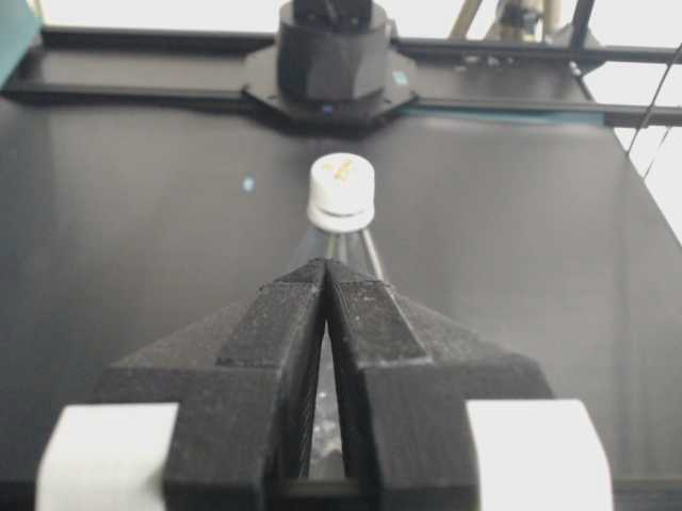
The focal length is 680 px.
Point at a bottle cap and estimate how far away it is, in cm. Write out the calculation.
Location: (342, 176)
Opposite edges: (340, 232), (343, 154)
Apparent size = sqrt((343 - 340)^2 + (232 - 154)^2) = 78 px
Real size ≈ 3.6 cm
Depth = focal length * real size / apparent size = 680 * 3.6 / 78 = 31.4 cm
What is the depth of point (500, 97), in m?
0.789
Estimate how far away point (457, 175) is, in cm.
68.2
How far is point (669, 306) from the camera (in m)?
0.526
